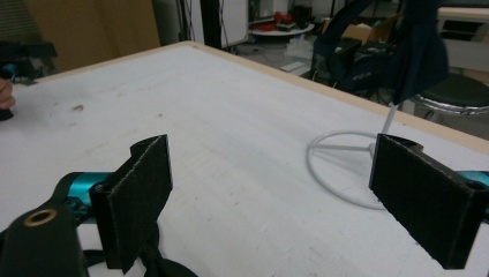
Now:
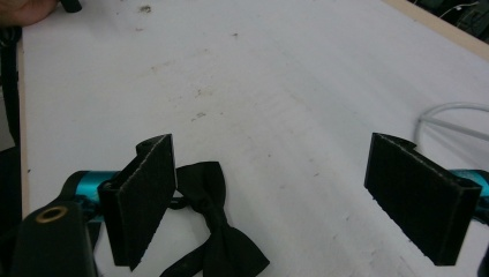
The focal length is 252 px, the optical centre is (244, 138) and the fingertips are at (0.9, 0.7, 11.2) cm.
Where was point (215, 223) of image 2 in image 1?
[150, 258]
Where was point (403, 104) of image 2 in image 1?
[295, 139]
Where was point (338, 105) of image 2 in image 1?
[248, 150]
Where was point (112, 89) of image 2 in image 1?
[46, 176]
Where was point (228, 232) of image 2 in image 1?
[163, 263]
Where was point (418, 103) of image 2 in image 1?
[305, 137]
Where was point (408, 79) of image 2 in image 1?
[297, 122]
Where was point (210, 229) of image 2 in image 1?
[146, 266]
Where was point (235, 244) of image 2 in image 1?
[170, 271]
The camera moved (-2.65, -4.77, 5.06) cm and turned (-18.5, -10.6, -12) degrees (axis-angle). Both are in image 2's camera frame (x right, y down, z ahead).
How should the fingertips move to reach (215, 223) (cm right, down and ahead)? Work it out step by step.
In image 1: (150, 258)
Lens distortion: small
With the camera's turn undone = (150, 258) rotated by (18.5, 10.6, 12) degrees = (194, 151)
Parallax in y = 151 - 223 = -72 px
Pixels from centre = 151 - 138 = 13 px
Depth = (focal length * move down - pixels from centre * move ahead) / parallax = (252 * (-4.77) - 13 * 5.06) / (-72) = (-1202.04 - 65.78) / (-72) = -1267.82 / (-72) = 17.6 cm
Right of the camera = (x - centre x) * depth / focal length = (215 - 244) * 17.6 / 252 = -2.0 cm
Down from the camera = (y - centre y) * depth / focal length = (223 - 138) * 17.6 / 252 = 5.9 cm
From the fingertips = (right, down, depth) - fingertips = (-2.0, 5.9, 17.6) - (0.9, 0.7, 11.2) = (-2.9, 5.2, 6.4) cm
Between the fingers? no
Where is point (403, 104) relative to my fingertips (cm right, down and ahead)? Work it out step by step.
In image 1: (295, 139)
Lens distortion: small
With the camera's turn undone = (295, 139) rotated by (18.5, 10.6, 12) degrees = (357, 70)
Parallax in x = 357 - 403 = -46 px
Pixels from centre = 357 - 244 = 113 px
Depth = (focal length * move right - pixels from centre * move ahead) / parallax = (252 * (-2.65) - 113 * 5.06) / (-46) = (-667.8 - 571.78) / (-46) = -1239.58 / (-46) = 26.9 cm
Right of the camera ≈ 17.1 cm
Down from the camera ≈ -3.7 cm
From the fingertips = (right, down, depth) - fingertips = (17.1, -3.7, 26.9) - (0.9, 0.7, 11.2) = (16.2, -4.4, 15.7) cm
Between the fingers? no
